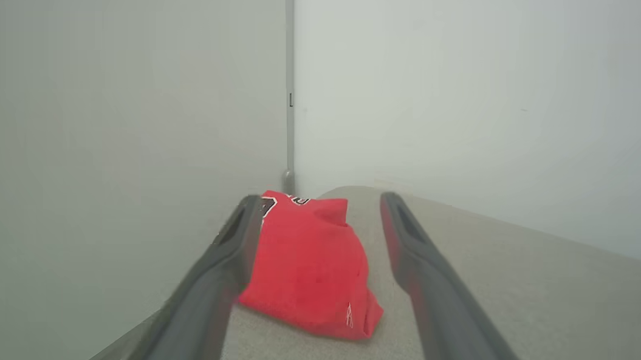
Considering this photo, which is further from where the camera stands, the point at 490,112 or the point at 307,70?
the point at 307,70

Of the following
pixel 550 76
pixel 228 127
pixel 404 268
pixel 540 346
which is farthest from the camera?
pixel 228 127

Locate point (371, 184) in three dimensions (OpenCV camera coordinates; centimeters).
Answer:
(13.8, 1.3, 80.4)

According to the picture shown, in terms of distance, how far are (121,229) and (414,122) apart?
24.70 inches

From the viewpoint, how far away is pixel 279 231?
349mm

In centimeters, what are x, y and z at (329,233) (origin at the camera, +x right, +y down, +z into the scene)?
(1.0, 6.2, 34.5)

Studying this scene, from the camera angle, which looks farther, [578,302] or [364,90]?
[364,90]

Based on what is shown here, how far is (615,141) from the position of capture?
0.500m

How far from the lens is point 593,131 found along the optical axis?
51.4 centimetres

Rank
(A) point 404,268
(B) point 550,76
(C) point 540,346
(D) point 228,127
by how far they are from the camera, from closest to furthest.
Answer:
(A) point 404,268
(C) point 540,346
(B) point 550,76
(D) point 228,127

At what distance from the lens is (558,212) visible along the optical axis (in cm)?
58.4

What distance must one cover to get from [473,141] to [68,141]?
0.721m

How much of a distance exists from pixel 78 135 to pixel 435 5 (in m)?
0.668

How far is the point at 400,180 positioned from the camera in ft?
2.476

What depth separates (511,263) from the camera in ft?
1.203

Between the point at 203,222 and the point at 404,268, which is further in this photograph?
the point at 203,222

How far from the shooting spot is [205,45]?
22.59 inches

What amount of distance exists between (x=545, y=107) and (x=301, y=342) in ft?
1.960

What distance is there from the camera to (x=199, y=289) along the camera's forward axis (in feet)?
0.229

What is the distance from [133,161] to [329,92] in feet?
1.558

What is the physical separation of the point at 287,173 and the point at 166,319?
0.853 metres

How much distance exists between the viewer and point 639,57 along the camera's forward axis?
449 millimetres

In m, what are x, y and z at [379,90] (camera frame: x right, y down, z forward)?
(0.140, -0.215, 0.705)
